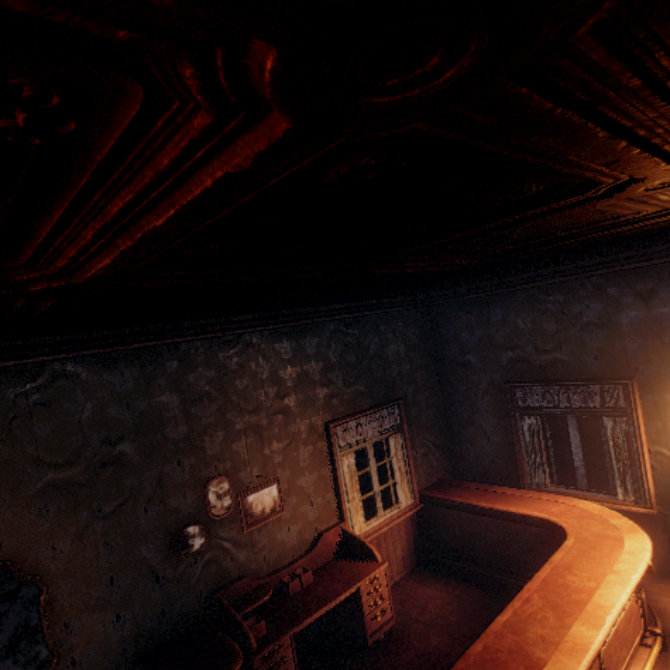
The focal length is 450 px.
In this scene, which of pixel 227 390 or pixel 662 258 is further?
pixel 662 258

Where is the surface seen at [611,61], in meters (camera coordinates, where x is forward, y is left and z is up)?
(0.77, -0.43, 0.43)

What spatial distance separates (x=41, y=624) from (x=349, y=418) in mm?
3859

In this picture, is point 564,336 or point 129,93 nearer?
point 129,93

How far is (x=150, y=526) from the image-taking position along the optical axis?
4.10 metres

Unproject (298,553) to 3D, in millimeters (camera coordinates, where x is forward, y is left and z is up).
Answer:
(5286, 456, -2610)

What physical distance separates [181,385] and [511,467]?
5.14 m

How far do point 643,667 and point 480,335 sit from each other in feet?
13.7

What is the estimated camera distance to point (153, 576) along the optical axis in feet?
13.3

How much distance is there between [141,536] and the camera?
13.2 ft

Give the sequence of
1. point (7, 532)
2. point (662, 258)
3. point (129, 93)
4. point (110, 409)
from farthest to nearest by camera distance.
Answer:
point (662, 258)
point (110, 409)
point (7, 532)
point (129, 93)

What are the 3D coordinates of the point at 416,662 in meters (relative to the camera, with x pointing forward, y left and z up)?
(4.82, -0.84, -3.48)

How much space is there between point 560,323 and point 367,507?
651cm

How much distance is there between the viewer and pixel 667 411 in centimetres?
566

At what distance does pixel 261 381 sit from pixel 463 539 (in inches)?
148

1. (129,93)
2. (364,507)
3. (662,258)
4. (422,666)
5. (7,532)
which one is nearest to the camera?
(129,93)

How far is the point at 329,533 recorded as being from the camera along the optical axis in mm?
5522

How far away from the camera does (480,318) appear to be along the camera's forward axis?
7.11 metres

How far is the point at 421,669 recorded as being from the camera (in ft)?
15.5

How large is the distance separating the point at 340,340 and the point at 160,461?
2882 mm

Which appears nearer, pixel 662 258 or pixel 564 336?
pixel 662 258

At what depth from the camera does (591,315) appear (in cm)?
609

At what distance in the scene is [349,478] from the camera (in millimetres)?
5937
